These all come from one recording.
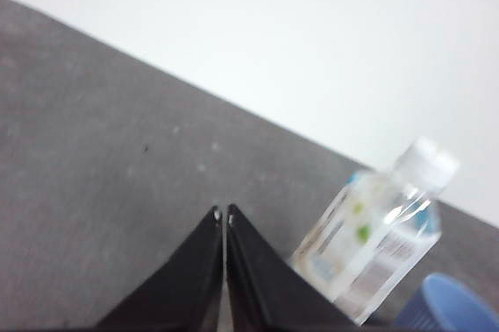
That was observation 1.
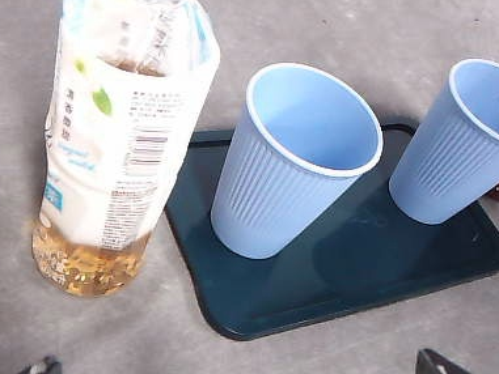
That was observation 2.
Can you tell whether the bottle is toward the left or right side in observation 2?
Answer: left
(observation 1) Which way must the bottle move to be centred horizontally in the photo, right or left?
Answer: left
